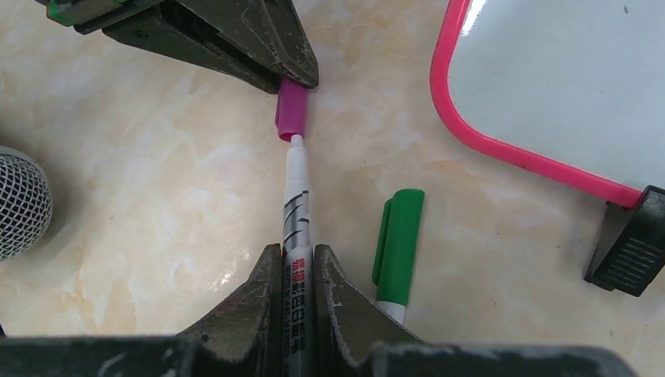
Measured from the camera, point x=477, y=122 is 145 mm away.
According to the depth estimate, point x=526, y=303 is 146 mm from the camera.
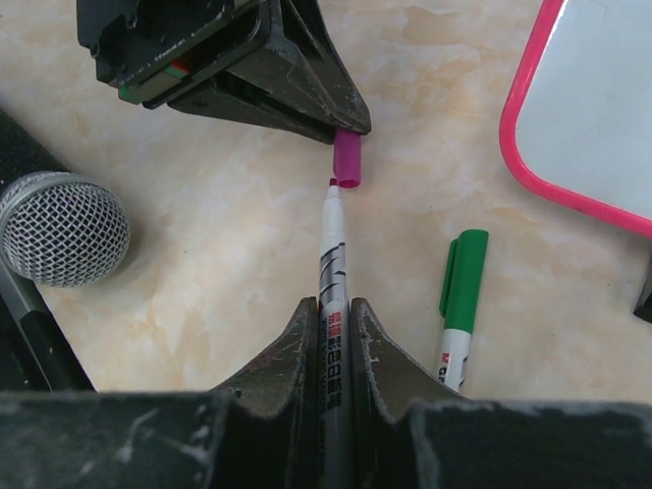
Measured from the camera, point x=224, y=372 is 185 mm away.
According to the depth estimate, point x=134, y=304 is 210 mm from the camera.
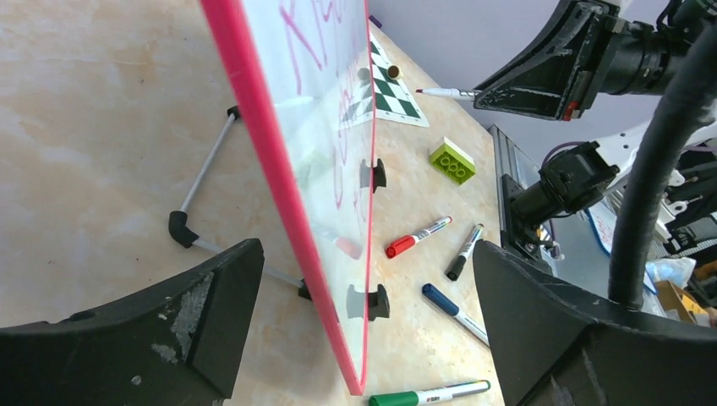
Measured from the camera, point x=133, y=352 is 65 mm away.
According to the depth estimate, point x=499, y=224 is 570 mm from the camera.
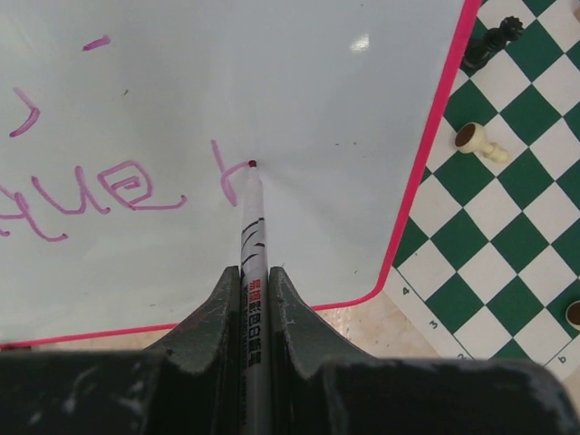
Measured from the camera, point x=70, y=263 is 217 mm away.
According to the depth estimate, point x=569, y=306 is 332 mm from the camera.
